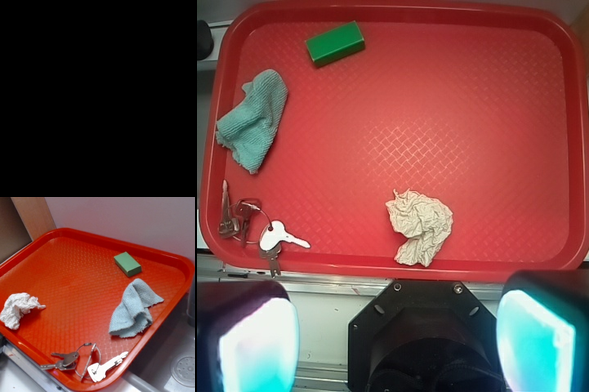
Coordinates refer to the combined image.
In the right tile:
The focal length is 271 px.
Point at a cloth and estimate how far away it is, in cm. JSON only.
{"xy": [255, 118], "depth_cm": 27.1}
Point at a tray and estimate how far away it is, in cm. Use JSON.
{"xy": [506, 122], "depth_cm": 29.8}
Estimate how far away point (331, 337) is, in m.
0.286
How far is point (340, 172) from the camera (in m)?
0.296
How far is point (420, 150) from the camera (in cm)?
29.6
